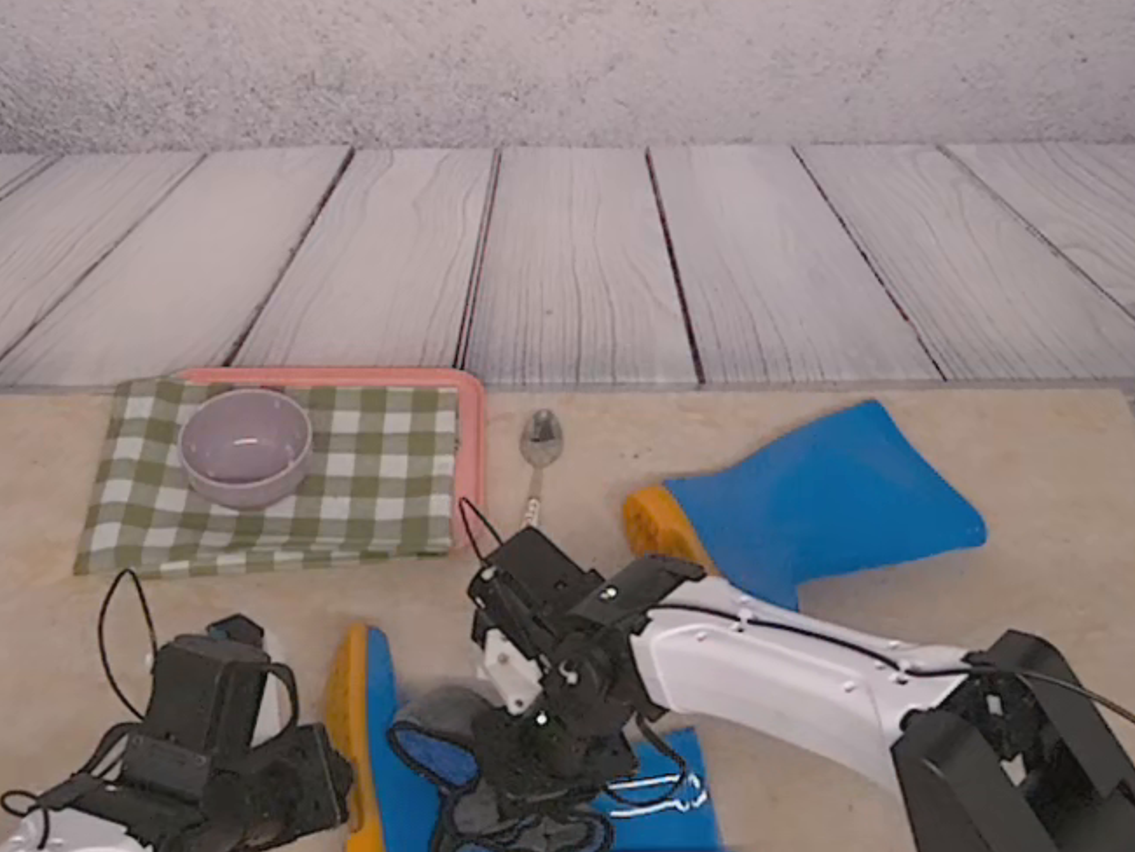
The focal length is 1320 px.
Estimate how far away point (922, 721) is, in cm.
56.2
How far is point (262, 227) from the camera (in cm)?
113.4
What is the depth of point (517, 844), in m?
0.883
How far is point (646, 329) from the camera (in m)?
1.226
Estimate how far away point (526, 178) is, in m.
1.100
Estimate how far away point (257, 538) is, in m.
1.108
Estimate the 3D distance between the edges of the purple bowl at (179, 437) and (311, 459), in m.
0.118
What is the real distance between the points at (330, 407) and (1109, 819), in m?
0.791
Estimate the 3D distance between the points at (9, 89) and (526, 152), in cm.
41.2
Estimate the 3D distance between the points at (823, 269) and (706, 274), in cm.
10.4
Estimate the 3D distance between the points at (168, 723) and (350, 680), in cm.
24.2
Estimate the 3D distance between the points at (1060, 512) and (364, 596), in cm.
60.5
